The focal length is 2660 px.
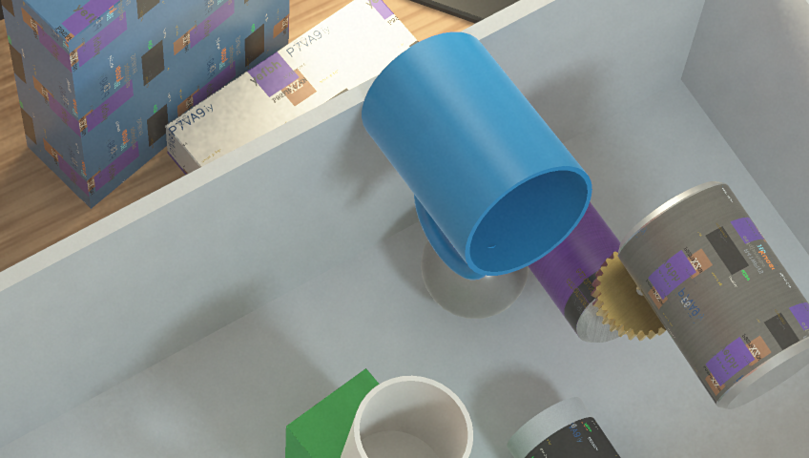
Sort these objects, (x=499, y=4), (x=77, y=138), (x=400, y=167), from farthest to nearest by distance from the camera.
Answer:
(x=499, y=4)
(x=77, y=138)
(x=400, y=167)

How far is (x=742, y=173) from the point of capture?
171.9cm

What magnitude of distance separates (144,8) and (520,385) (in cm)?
33.7

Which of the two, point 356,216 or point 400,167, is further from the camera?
point 356,216

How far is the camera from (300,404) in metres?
1.638

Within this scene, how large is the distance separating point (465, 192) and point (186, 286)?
221 millimetres

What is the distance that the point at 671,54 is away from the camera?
169.7 cm

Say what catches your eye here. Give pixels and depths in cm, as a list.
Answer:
- mug [474,156]: 142.7 cm

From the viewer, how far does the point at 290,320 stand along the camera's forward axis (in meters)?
1.661

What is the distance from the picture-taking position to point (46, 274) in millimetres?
1440

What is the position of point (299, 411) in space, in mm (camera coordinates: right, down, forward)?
(-65, 112, 1636)

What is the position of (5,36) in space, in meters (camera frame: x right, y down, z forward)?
(-0.261, -0.126, 1.737)

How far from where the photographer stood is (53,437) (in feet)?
5.320

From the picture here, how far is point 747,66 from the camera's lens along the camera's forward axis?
1641 millimetres

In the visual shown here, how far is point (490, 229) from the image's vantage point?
1.491 metres

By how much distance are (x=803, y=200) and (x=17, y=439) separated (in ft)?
1.668

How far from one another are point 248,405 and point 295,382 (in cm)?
3.3

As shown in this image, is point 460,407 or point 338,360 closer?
point 460,407
